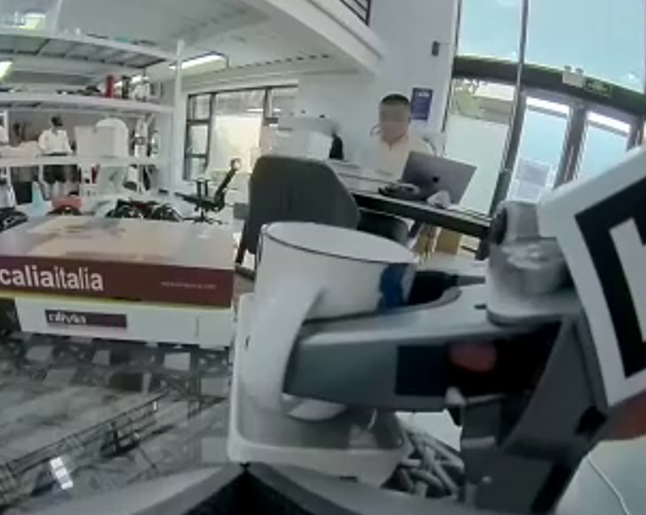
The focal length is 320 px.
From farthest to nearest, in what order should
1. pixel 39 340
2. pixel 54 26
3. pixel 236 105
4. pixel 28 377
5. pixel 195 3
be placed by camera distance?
pixel 236 105 > pixel 195 3 > pixel 54 26 > pixel 39 340 > pixel 28 377

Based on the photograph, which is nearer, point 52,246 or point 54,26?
point 52,246

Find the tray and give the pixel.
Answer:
(302, 447)

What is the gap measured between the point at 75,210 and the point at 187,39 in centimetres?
361.6

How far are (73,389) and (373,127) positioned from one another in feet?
16.88

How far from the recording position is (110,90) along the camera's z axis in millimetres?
1941

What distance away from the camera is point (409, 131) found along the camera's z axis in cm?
194.7

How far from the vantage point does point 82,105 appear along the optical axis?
183.8 cm

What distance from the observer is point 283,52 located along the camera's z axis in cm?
481.9

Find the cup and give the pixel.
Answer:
[321,278]

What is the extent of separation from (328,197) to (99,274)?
960 millimetres

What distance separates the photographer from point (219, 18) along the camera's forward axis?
3.58 metres

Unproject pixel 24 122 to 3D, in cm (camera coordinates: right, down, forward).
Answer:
(-585.2, -309.2, 471.7)

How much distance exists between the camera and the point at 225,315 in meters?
0.24

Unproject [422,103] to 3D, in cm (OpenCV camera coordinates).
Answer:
(142.5, -212.4, 446.4)

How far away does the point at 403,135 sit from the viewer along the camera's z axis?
6.282 feet

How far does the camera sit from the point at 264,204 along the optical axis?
1.21 meters

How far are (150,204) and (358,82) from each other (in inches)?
155.63
